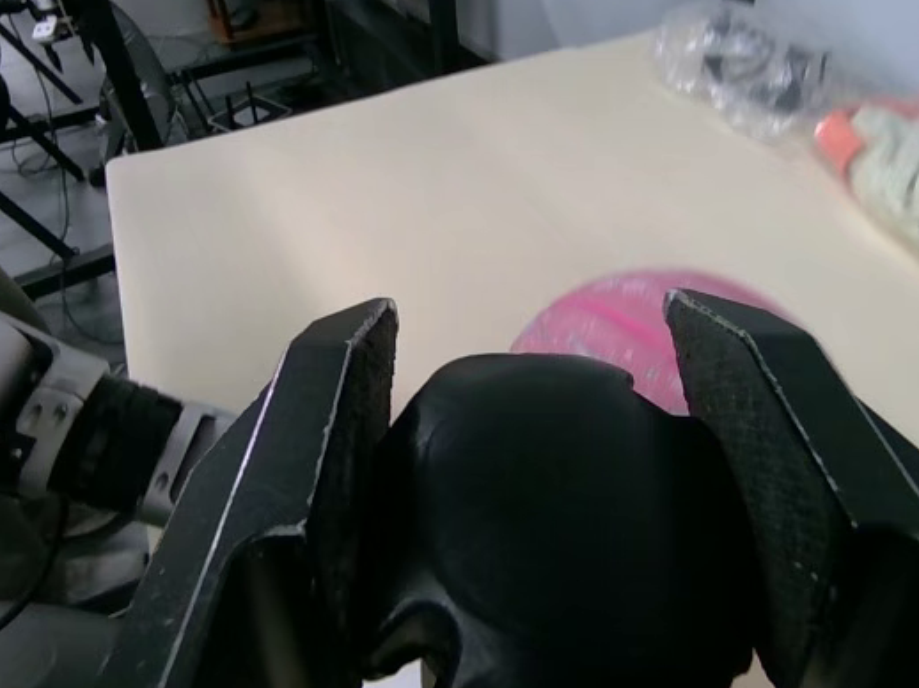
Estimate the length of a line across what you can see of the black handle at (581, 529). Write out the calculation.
Physical size ≈ 3.8 cm
Endpoints: (375, 529), (747, 529)
Size in the image = 747 - 375 = 372 px
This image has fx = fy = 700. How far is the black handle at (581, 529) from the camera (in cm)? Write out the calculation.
Distance from the camera = focal length × physical size / size in the image = 700 × 3.8 / 372 = 7.2 cm
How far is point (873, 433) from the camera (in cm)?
6.1
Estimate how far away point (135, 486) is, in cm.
31.6
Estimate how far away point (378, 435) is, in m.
0.082
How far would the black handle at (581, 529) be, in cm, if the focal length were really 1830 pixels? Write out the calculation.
Distance from the camera = focal length × physical size / size in the image = 1830 × 3.8 / 372 = 18.7 cm
